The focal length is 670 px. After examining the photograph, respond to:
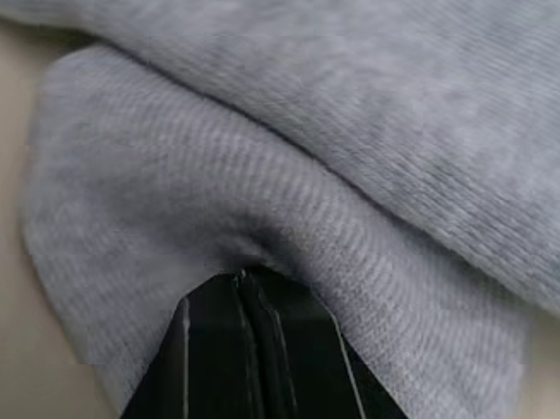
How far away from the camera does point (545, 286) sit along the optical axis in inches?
3.36

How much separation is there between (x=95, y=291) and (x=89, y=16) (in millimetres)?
41

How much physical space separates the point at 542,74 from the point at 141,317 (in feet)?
0.22

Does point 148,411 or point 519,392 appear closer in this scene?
point 148,411

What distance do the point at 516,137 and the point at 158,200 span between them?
4.8cm

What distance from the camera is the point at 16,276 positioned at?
4.21 inches

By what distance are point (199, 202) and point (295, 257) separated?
0.049 feet

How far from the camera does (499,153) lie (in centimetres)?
8.9

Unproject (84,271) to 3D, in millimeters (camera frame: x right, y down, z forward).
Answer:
(-28, 9, 94)

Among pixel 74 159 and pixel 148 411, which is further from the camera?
pixel 74 159

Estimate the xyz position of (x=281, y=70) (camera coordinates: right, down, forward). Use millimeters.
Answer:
(0, -18, 89)

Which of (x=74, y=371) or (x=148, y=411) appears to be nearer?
(x=148, y=411)

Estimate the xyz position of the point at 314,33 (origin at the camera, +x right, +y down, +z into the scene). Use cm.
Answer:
(0.4, -2.4, 9.3)

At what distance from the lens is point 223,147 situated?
8.9 centimetres

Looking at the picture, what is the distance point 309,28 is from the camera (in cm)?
9.3

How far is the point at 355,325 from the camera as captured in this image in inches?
3.30

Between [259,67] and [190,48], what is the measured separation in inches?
0.41

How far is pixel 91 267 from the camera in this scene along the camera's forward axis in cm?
9.4

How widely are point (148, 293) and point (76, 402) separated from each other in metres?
0.02

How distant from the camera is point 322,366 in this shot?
69mm

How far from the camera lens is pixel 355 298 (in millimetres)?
83
